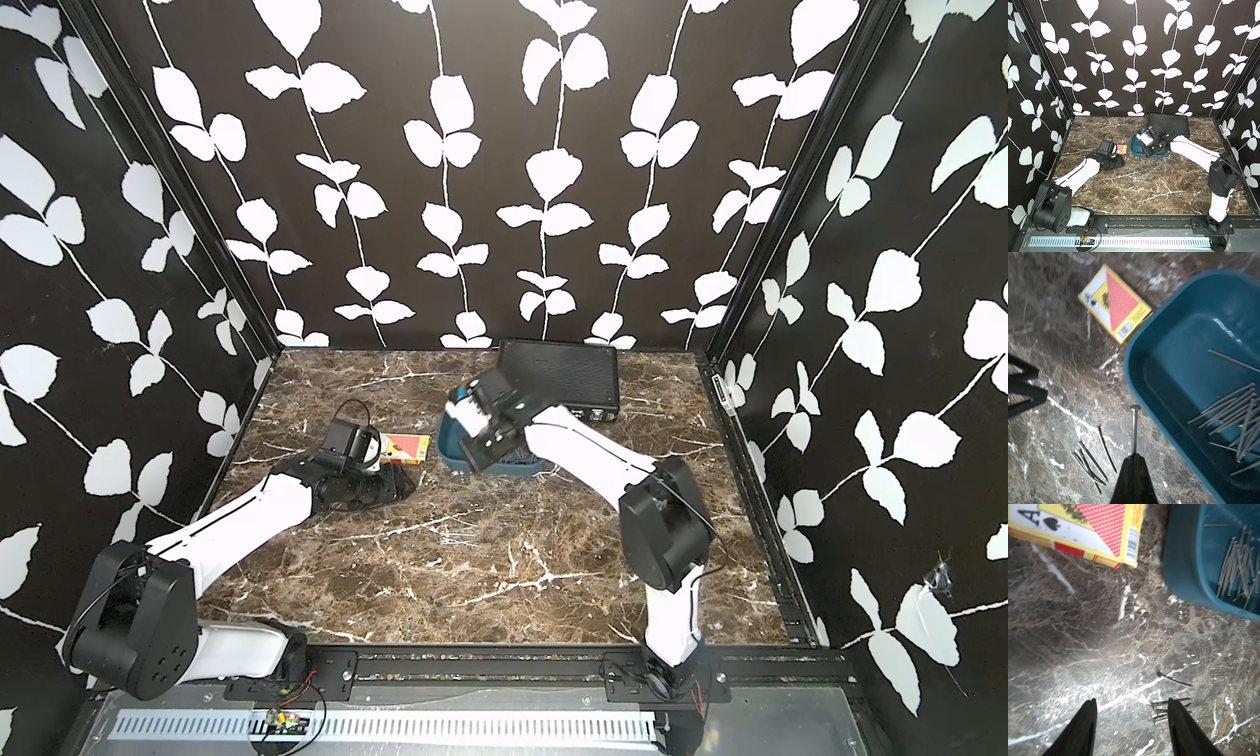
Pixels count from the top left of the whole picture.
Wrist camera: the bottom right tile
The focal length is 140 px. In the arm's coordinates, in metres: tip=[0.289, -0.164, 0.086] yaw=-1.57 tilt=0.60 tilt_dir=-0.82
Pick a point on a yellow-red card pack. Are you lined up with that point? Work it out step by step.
Yellow-red card pack: pixel (1087, 532)
Where the gripper would land if it went straight down: (1104, 670)
Offset right in the image ≈ -0.019 m
Offset up in the image ≈ 0.124 m
Image right, in the arm's axes = (cos(yaw), sin(yaw)) = (cos(-1.57), sin(-1.57)) = (0.001, -1.000)
Image up, in the arm's axes = (-sin(yaw), cos(yaw)) = (1.000, 0.001)
Move = offset right × image right + offset up × image up = -0.019 × (0.001, -1.000) + 0.124 × (1.000, 0.001) = (0.124, 0.019) m
New position = tip + move = (0.289, -0.164) + (0.124, 0.019) = (0.413, -0.145) m
Distance to move = √(0.124² + 0.019²) = 0.125 m
Lined up (within 0.02 m)? 0.125 ≥ 0.02, so no
